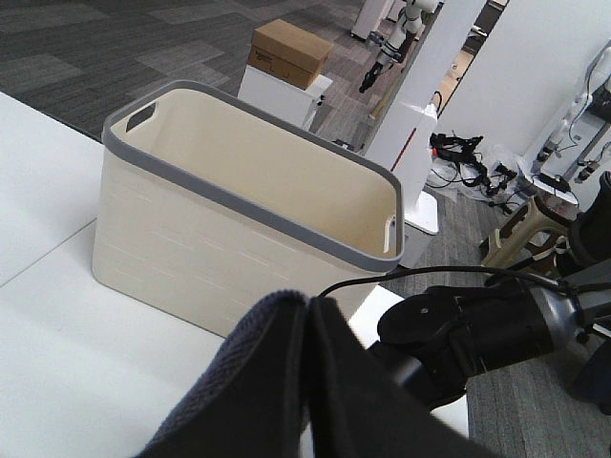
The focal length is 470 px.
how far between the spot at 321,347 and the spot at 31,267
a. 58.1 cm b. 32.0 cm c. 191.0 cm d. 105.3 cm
a.
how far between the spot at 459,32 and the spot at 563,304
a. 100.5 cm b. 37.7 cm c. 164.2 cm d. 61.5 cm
c.
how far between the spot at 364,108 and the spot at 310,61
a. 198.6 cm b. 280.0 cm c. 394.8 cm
a.
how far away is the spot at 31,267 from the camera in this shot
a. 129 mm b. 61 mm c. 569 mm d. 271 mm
c.
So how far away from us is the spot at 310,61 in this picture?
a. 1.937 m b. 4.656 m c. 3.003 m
a.
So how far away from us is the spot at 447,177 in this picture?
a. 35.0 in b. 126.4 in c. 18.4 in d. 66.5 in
b.
